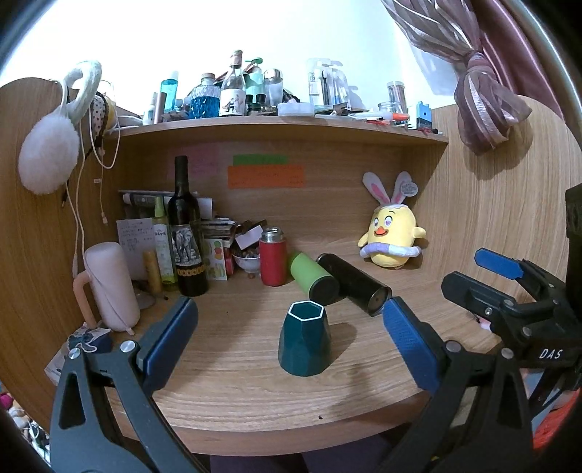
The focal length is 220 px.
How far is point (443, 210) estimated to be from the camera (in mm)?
466

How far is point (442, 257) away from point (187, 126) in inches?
25.27

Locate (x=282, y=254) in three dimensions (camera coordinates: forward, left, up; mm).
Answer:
(496, 19, -41)

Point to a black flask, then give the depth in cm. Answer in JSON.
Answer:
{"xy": [355, 284], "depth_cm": 40.7}

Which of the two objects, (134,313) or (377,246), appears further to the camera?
(377,246)

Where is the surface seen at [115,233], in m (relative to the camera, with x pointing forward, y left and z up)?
(0.384, 0.393, 0.005)

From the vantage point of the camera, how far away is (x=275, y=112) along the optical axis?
361 mm

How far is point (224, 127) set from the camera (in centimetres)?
37.2

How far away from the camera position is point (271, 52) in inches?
19.82

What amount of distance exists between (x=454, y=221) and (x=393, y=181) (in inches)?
10.61

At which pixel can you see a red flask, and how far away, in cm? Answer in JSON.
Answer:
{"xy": [273, 261], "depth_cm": 48.8}

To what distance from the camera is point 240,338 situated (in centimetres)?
33.1

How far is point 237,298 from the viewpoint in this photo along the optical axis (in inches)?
17.87

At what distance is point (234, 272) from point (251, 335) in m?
0.258

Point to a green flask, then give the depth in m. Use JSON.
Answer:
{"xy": [314, 278], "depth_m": 0.419}

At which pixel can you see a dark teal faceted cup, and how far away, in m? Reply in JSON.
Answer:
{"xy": [305, 343], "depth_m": 0.247}

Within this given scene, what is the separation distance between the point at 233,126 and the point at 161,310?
1.265ft

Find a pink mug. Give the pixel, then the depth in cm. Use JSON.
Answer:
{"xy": [109, 287], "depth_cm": 26.5}

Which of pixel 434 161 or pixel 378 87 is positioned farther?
pixel 378 87

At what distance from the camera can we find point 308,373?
0.835 feet

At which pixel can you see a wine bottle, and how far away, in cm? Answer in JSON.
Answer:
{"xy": [187, 240], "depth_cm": 41.1}

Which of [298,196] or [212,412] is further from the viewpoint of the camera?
[298,196]

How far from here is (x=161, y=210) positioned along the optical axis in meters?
0.416
